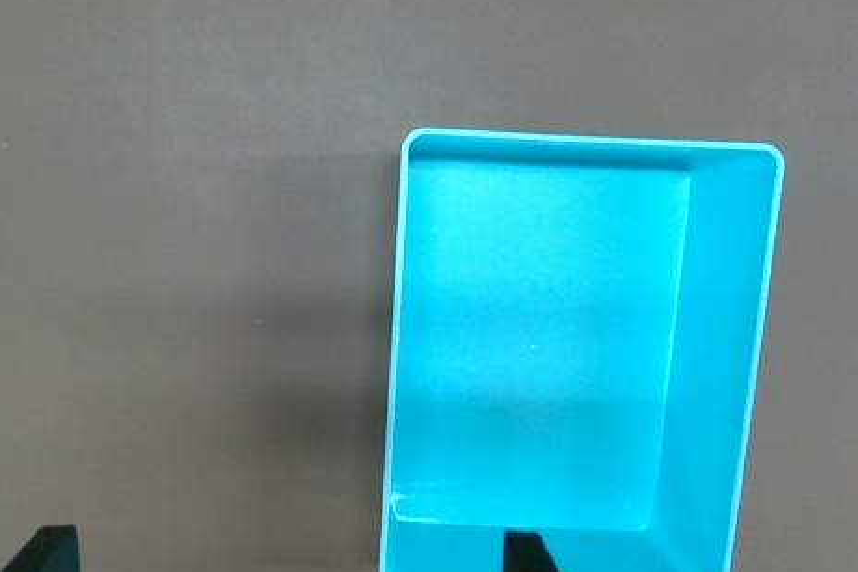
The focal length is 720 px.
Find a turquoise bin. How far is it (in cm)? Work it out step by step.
Position in the image: (583, 276)
Opposite edges: (392, 362), (754, 382)
Apparent size = √((754 − 392)² + (382 − 362)²) = 363 px
Actual size ≈ 25.2 cm
Distance = focal length × actual size ÷ apparent size = 720 × 25.2 ÷ 363 = 50.0 cm
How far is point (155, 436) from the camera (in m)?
0.576
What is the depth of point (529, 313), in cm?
55.9
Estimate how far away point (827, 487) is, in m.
0.577
